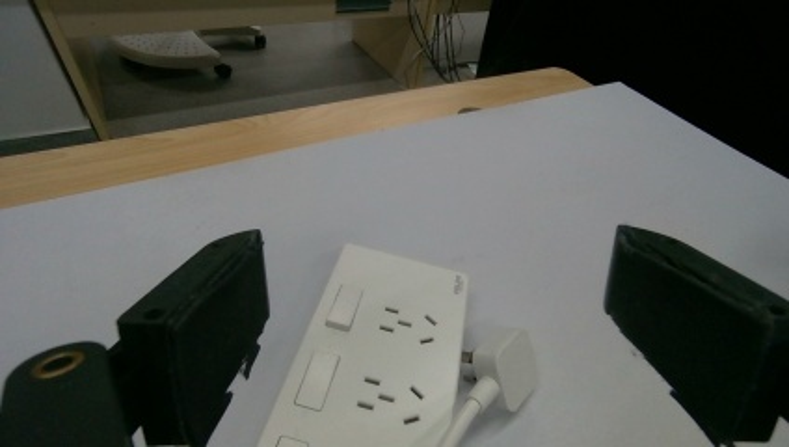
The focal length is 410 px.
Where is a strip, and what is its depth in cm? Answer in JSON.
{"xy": [373, 364], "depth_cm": 21.2}
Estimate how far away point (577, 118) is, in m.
0.49
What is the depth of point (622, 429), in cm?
23.0
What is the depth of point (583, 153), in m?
0.43
